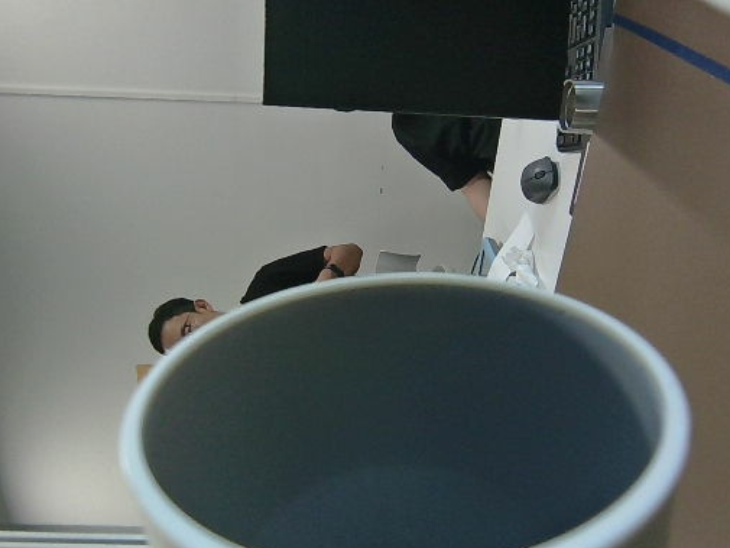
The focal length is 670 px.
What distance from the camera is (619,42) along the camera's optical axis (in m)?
0.655

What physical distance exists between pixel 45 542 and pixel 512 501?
132.6 cm

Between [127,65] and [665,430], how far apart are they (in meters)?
2.716

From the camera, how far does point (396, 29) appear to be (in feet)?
2.260

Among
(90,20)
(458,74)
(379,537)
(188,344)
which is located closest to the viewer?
(188,344)

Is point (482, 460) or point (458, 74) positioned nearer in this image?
point (482, 460)

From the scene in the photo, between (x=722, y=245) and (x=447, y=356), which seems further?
(x=722, y=245)

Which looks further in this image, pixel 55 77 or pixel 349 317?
pixel 55 77

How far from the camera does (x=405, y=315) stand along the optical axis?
5.39 inches

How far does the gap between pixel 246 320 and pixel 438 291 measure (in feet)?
0.128

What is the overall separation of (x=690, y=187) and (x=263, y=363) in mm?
491

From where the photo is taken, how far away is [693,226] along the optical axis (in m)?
0.523

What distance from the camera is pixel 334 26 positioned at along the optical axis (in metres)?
0.683

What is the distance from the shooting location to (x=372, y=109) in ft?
2.295

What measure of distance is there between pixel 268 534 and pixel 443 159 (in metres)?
1.714

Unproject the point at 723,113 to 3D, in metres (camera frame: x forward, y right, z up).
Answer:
(0.487, 0.260, 0.116)

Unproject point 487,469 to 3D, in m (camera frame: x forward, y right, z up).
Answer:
(0.142, 0.026, -0.041)

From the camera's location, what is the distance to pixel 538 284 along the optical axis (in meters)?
1.169

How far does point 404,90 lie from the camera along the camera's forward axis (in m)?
0.699

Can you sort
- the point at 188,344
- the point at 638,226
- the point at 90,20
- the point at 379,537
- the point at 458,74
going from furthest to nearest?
1. the point at 90,20
2. the point at 458,74
3. the point at 638,226
4. the point at 379,537
5. the point at 188,344

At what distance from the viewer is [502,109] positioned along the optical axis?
0.713 metres

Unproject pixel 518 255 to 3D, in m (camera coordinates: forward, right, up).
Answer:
(1.208, 0.275, 0.034)
